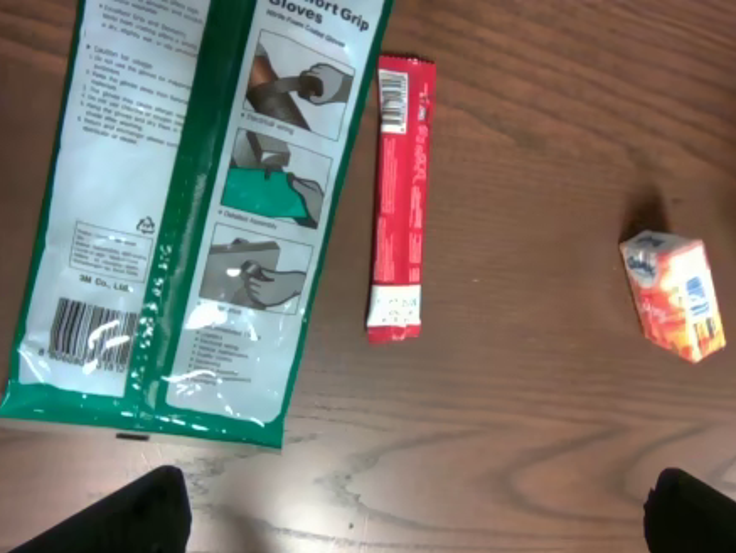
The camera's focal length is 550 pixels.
need to line the fingers up with the small orange box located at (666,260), which way, left or right? Reply in plain English.
Answer: Confirmed: right.
lateral/vertical alignment correction for the red stick packet located at (406,75)
No need to be exact. Reply in plain English.
Answer: 0 centimetres left and 5 centimetres up.
Could you work out how far sideways the hand has to go to line up with the green packet located at (213,103)? No need to be exact. Reply in plain English.
Answer: Looks like 10 centimetres left.
Report the distance the red stick packet located at (406,75) lies ahead of the fingertips along the gripper's heading. No need to be exact. Reply in plain English.
Answer: That'd be 25 centimetres.
Approach-axis distance from fingertips to the small orange box, please. No need to be exact. Reply in plain English.
Answer: Something like 23 centimetres.
Along the approach axis, how far is the green packet located at (213,103) ahead of the jaws? No need to be exact. Reply in plain English.
Answer: Roughly 20 centimetres.
Looking at this wrist-camera photo, should the end effector go up or down to be pointed right at the green packet located at (213,103)? Reply in plain English.
Answer: Looks like up.
